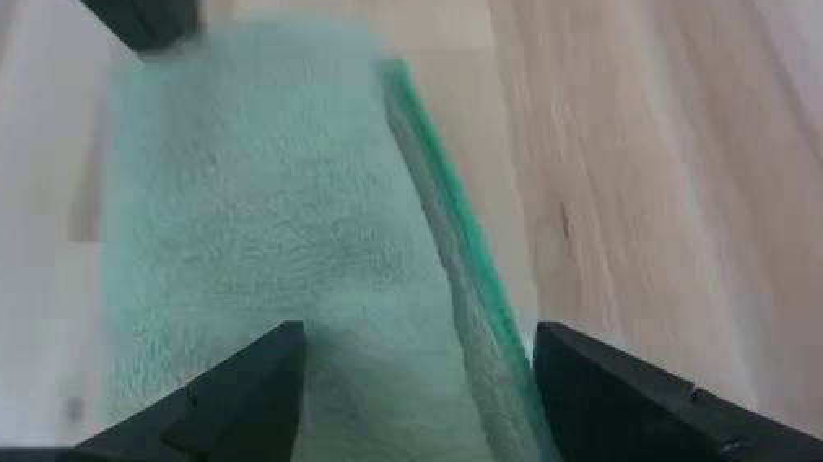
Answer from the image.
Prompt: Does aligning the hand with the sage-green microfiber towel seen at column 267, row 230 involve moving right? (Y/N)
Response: N

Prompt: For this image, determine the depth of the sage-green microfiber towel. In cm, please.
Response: about 13.5 centimetres

